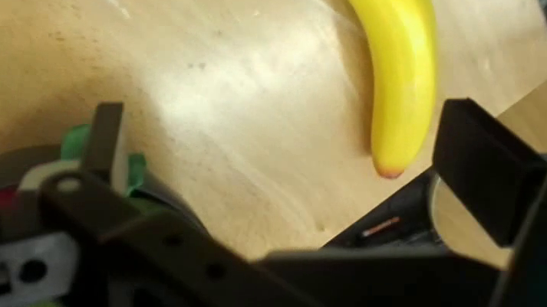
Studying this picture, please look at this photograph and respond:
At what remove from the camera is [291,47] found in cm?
30.7

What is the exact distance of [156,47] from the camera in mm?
280

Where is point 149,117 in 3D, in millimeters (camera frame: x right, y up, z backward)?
(-68, 20, -300)

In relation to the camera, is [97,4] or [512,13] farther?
[512,13]

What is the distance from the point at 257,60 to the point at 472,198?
0.569 feet

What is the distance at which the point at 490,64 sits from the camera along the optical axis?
36.2 centimetres

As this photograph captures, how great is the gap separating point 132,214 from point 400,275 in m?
0.046

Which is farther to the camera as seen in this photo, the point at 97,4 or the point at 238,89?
the point at 238,89

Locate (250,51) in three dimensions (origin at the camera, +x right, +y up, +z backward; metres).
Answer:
(-0.012, 0.055, -0.299)

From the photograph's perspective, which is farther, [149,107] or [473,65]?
[473,65]

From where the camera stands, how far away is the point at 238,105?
0.315 meters

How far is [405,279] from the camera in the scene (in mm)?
95

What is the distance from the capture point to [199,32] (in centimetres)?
28.3

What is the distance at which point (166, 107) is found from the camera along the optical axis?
30.0 centimetres

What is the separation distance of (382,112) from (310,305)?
0.271m

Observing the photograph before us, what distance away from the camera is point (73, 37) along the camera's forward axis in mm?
262

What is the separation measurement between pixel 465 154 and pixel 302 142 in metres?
0.193
